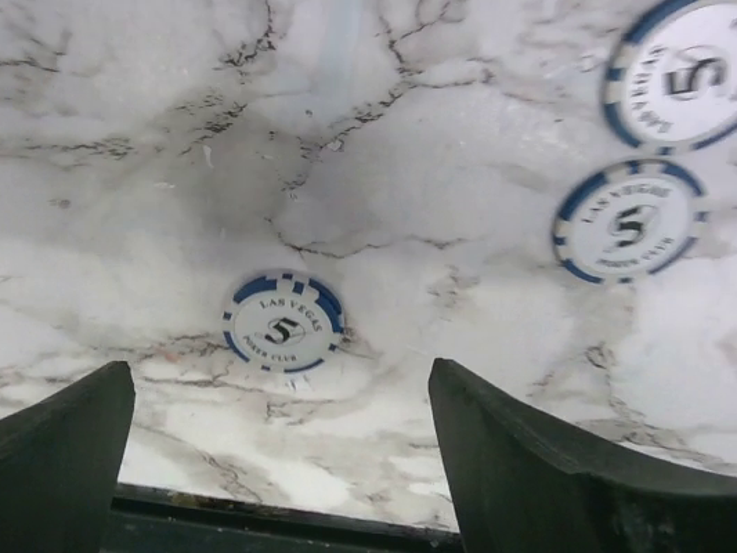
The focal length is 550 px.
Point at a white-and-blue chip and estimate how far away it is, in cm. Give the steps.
Pixel: (284, 322)
Edge pixels: (221, 320), (344, 320)
Span in pixels = 344 - 221 = 123 px
Physical span ≈ 4.3 cm
Distance from the camera = focal length · physical span / span in pixels = 550 · 4.3 / 123 = 19.2 cm
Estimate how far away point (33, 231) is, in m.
0.175
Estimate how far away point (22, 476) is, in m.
0.089
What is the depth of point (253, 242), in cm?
17.1
